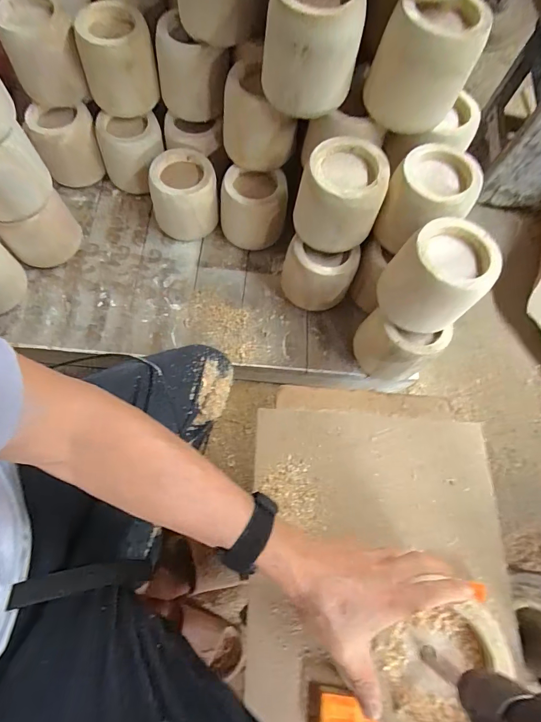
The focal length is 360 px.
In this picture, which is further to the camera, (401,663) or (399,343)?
(399,343)

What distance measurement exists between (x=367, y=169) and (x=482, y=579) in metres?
0.588

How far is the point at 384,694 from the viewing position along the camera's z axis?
0.954 feet

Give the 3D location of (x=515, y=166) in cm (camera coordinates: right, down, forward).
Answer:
(60.2, -48.1, 94.9)

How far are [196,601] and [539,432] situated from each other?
80.8 centimetres

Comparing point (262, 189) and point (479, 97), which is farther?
point (479, 97)

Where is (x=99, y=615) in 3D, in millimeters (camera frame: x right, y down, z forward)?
(-177, 262, 359)

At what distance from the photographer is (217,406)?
0.562m

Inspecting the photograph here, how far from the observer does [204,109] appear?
77.6 cm

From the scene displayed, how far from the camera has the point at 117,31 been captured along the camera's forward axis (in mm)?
694

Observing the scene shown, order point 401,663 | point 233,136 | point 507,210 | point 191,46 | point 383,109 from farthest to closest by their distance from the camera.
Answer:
point 507,210, point 233,136, point 191,46, point 383,109, point 401,663

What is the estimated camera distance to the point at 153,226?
83.2 centimetres

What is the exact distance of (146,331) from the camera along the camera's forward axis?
729mm

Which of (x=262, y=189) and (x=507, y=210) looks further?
(x=507, y=210)

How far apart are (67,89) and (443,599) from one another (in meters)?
1.062

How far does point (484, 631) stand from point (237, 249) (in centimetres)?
74.6

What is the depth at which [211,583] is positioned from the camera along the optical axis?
2.031 feet

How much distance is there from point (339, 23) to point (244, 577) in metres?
0.842

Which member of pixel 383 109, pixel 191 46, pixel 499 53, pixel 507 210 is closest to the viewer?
pixel 383 109

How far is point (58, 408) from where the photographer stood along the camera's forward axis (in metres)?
0.236

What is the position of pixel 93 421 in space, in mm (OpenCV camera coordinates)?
(-124, 43, 247)

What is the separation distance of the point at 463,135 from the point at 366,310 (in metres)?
0.323

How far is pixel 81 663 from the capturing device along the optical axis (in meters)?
0.336
